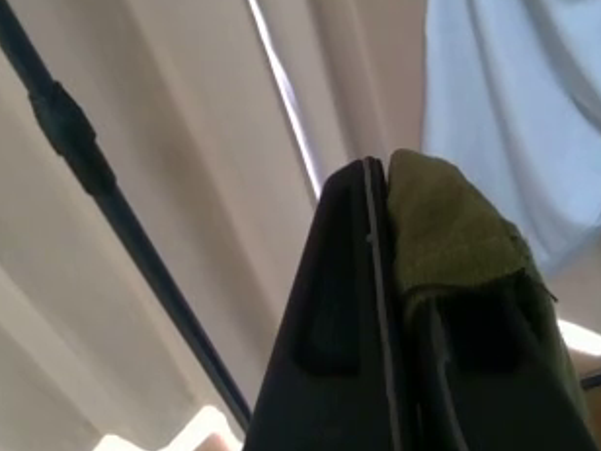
**Question:** Estimate depth: the point at [303, 36].
**Answer:** About 63.5 cm from the camera.

**Question:** Next, the distance between the point at [221, 182] and the point at [145, 225].
**Answer:** About 11.1 cm, straight-line.

**Question:** What's the distance from my viewpoint to the point at [145, 225]?
**Answer:** It's roughly 84.1 cm from the lens.

